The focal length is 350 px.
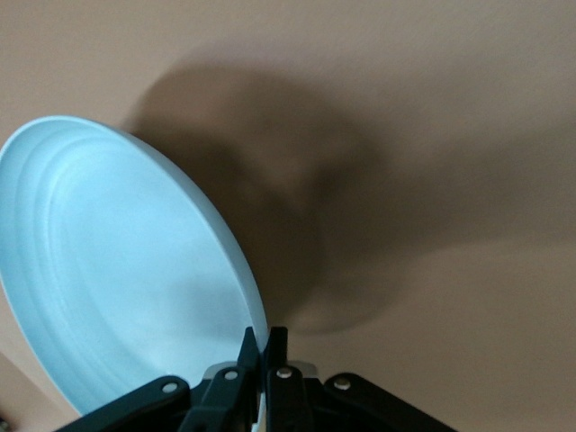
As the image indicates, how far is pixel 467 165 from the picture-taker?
0.15m

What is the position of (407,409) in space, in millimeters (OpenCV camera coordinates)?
(33, 53, 96)

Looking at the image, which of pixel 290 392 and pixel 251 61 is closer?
pixel 290 392

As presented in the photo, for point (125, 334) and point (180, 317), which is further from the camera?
point (125, 334)

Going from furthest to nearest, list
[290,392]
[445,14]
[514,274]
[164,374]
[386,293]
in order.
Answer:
1. [164,374]
2. [386,293]
3. [514,274]
4. [445,14]
5. [290,392]

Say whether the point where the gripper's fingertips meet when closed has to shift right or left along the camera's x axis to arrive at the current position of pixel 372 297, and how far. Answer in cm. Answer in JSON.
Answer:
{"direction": "right", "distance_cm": 5.9}

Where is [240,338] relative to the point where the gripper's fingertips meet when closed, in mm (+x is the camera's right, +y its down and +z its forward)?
(-16, 7, 28)

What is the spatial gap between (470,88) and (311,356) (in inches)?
7.56

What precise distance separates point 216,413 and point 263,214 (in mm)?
129

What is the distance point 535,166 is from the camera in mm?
145

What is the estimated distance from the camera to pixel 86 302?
24.4 centimetres

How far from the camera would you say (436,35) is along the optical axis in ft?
0.46

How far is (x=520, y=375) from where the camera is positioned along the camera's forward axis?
0.19 meters

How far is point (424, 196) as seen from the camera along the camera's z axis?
0.17m

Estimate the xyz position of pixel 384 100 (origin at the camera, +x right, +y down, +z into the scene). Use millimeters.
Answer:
(43, -53, 157)

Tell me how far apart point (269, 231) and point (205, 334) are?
2.88 inches

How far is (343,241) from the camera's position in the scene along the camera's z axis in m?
0.20

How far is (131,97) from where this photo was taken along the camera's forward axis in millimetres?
209

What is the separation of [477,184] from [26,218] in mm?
259

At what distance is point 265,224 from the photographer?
21.0 cm

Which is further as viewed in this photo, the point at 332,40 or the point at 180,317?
the point at 180,317

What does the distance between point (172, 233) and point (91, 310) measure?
0.355ft

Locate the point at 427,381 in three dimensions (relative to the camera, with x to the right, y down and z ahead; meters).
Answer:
(0.085, 0.102, 0.215)

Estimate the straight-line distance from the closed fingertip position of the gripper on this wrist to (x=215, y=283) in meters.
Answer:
0.05

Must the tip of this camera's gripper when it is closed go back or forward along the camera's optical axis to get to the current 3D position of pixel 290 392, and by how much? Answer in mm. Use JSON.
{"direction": "back", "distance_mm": 60}

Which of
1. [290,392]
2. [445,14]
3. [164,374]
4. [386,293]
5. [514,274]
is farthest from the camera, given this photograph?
[164,374]
